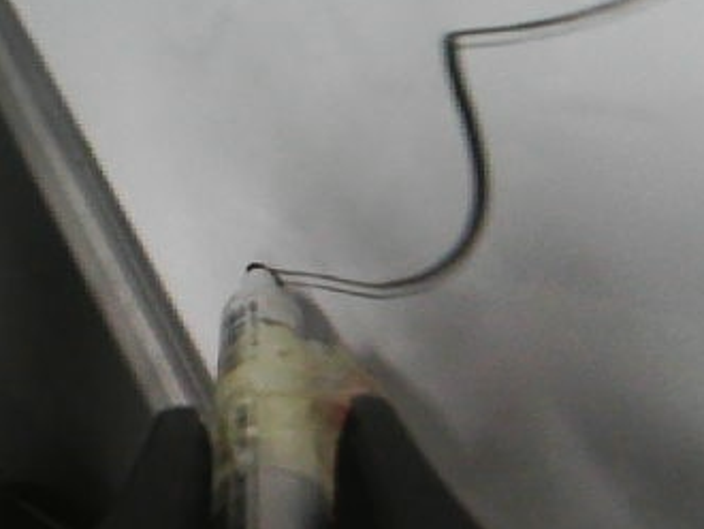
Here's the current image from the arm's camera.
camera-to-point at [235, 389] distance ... 122 millimetres.
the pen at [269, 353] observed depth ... 131 millimetres.
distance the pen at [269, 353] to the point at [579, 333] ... 57 millimetres.
